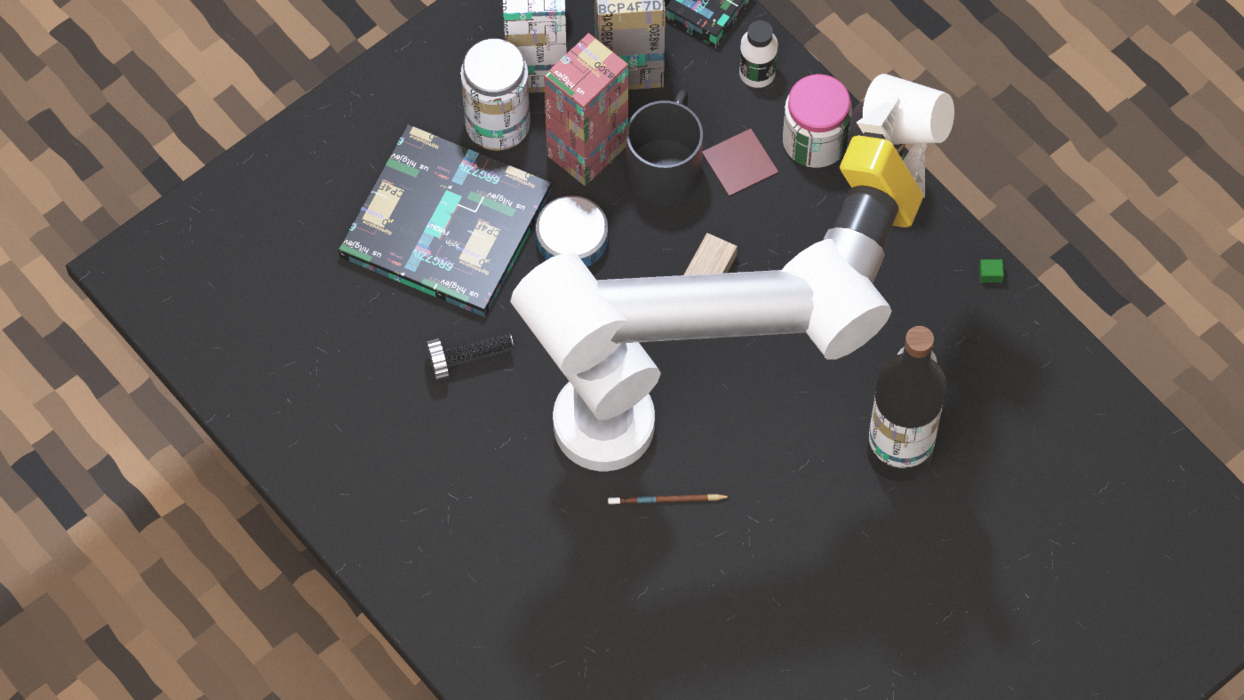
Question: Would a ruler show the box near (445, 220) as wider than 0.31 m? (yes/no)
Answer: no

